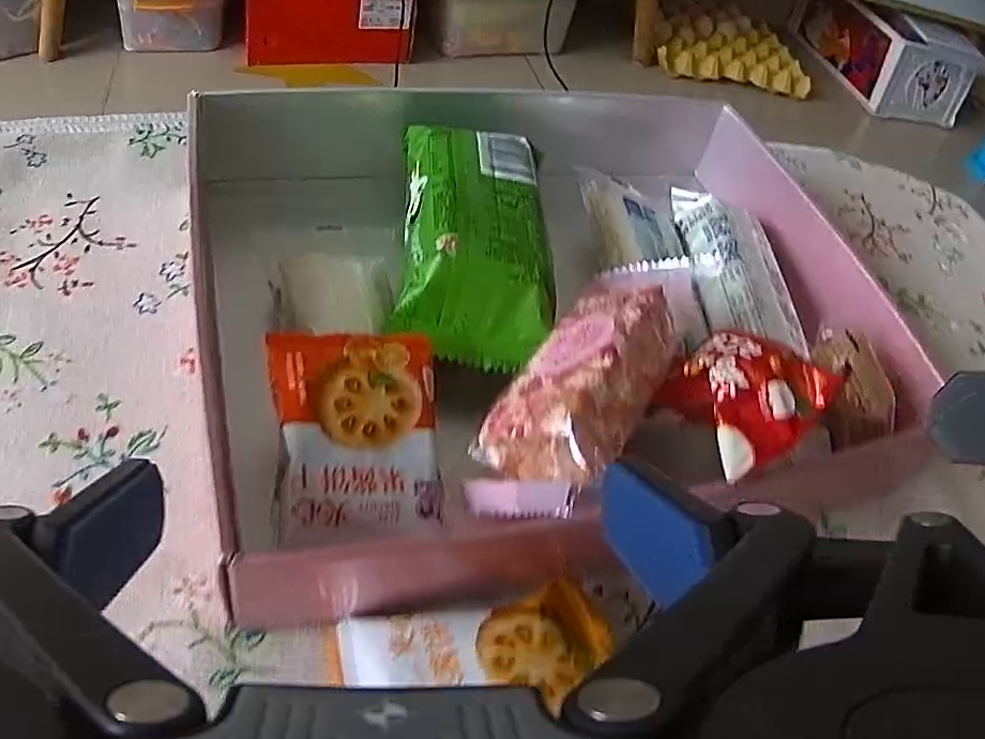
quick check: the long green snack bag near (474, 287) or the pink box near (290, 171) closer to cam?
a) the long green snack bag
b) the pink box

a

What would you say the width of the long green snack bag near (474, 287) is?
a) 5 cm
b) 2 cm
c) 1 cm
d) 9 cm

a

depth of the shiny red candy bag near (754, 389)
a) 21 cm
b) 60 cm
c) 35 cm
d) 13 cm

a

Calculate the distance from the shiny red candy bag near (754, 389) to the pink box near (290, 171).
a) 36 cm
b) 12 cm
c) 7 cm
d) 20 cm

d

